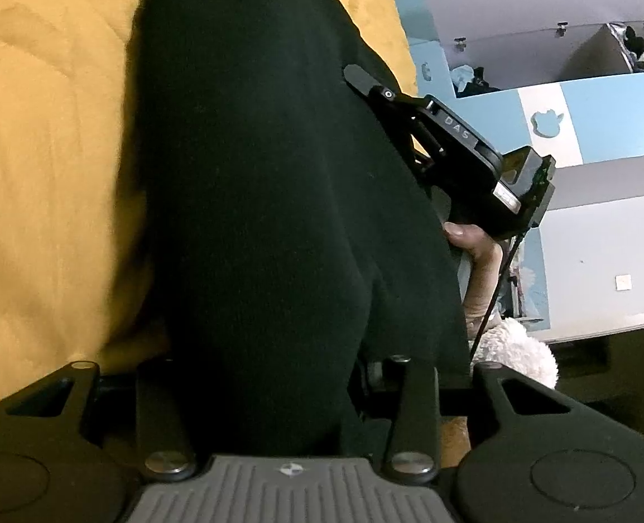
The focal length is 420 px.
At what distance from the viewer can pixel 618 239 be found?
1739 mm

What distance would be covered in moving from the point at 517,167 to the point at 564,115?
1.483m

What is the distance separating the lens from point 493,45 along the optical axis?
5.829 ft

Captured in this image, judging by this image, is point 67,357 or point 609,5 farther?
point 609,5

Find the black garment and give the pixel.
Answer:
(255, 160)

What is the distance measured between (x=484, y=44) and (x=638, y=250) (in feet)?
4.336

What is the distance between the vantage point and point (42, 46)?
9.5cm

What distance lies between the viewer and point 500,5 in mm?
1523

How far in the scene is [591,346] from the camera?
3.007m

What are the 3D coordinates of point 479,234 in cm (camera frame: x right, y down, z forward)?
(14.6, -2.4, 36.4)

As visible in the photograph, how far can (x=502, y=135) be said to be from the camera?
5.124 feet

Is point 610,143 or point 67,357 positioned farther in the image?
point 610,143

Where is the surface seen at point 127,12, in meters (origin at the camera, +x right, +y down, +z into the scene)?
(-0.077, -0.099, 0.130)

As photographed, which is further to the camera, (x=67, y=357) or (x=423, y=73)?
(x=423, y=73)

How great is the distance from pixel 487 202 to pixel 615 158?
150.5 cm

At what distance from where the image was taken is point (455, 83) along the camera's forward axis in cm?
185.3

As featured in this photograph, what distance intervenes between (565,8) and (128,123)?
6.998 feet

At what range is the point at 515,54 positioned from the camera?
1812 mm
